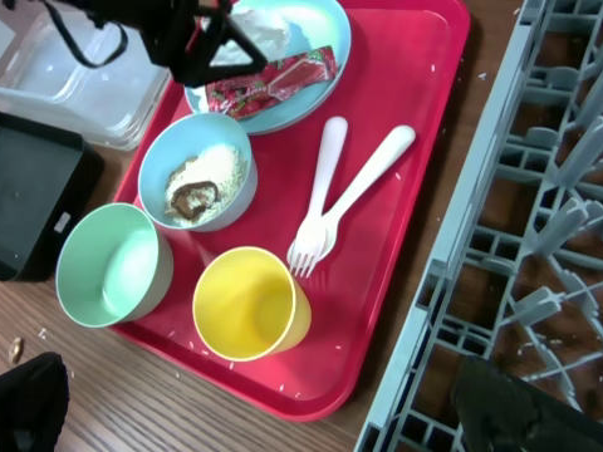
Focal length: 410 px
Please tell me the depth of the blue bowl at pixel [197, 176] as seen from the camera. Measure in inches. Roughly is fine.
=> 16 in
How much distance lies between the surface at [261, 389] and the blue bowl at pixel [197, 176], point to point? Measure in inches. Roughly is fine.
=> 8 in
camera to the surface at [567, 163] distance pls
Measure in inches. Roughly is fine.
=> 11 in
Which of the two, the surface at [540, 119] or the surface at [503, 406], is further from the camera?
=> the surface at [540, 119]
how far away is the surface at [264, 435] from the camera in this shot
Measure in inches. Roughly is fine.
=> 13 in
